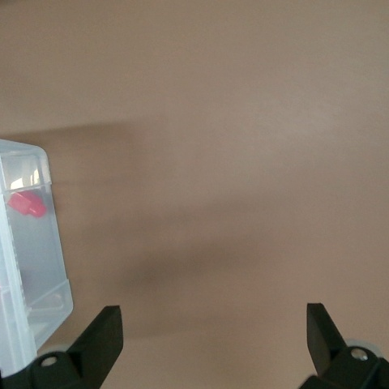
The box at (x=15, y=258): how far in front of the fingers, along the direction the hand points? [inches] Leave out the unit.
9.4
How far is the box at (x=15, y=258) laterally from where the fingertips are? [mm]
left by 273
